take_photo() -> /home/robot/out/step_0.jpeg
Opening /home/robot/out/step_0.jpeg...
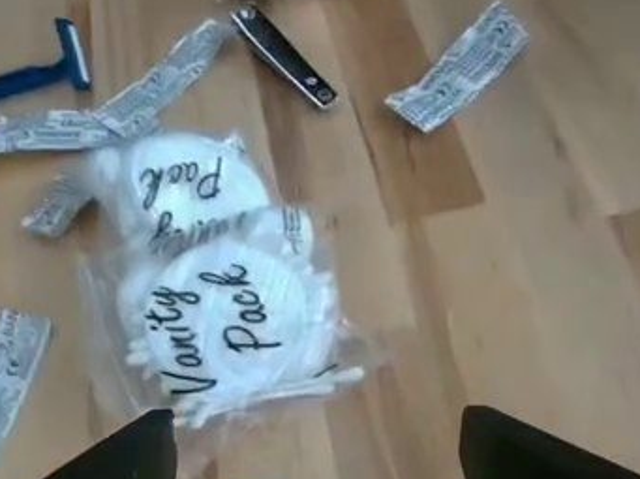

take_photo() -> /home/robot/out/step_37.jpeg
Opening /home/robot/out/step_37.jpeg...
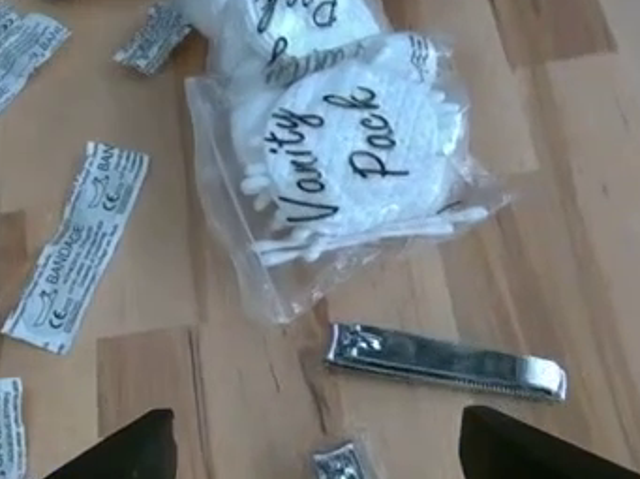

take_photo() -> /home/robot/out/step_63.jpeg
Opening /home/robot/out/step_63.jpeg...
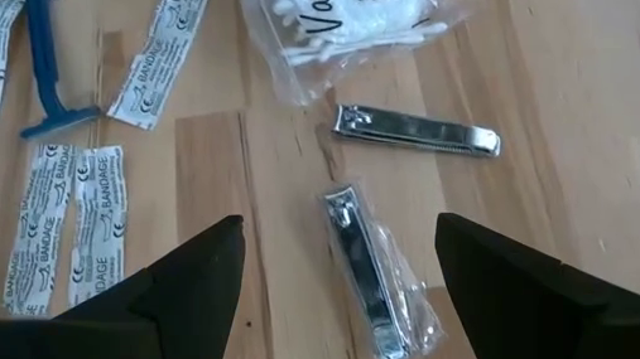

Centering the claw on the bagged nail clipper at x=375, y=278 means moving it 1.8 cm to the right and 5.7 cm down.
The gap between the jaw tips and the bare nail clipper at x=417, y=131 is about 10.1 cm.
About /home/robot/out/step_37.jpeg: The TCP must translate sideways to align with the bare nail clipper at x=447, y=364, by 4.8 cm to the right.
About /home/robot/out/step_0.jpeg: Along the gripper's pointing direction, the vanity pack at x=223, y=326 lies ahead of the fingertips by 10.6 cm.
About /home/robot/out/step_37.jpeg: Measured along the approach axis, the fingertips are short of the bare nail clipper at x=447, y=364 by 8.9 cm.
